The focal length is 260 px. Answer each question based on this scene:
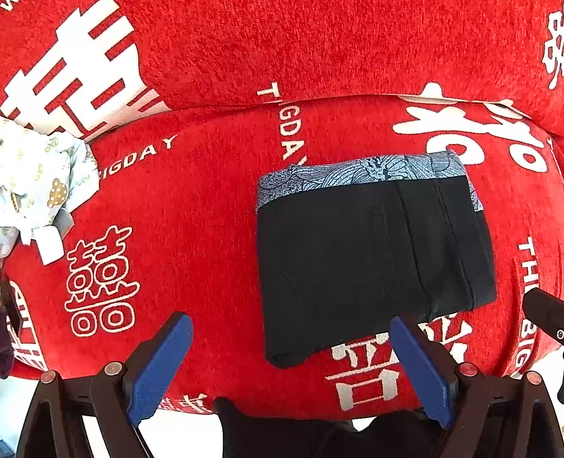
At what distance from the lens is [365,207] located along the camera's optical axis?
270 mm

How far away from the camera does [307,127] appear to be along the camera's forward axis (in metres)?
0.39

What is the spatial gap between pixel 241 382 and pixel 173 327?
28.0cm

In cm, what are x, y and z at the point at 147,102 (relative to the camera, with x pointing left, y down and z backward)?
(23.0, -21.8, -36.4)

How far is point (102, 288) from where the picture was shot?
35.3 cm

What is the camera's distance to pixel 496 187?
31.6cm

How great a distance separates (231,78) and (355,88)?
0.19 metres

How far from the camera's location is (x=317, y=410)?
0.30 meters

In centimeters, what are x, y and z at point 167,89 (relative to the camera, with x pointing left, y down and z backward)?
(18.4, -22.5, -34.7)

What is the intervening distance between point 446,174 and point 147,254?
0.43 metres

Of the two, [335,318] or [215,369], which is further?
[215,369]

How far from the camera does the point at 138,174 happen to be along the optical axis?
40.0cm

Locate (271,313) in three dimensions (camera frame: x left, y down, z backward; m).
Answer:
(0.011, 0.087, -0.260)

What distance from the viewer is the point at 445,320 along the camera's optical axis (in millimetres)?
285

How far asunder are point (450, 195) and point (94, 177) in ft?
1.88

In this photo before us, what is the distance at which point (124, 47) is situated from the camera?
26.6 cm

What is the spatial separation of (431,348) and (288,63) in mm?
363

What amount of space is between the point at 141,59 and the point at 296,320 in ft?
1.35

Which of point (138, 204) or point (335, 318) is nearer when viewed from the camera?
point (335, 318)

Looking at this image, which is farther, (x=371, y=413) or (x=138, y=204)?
(x=138, y=204)

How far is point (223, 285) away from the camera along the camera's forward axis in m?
0.35
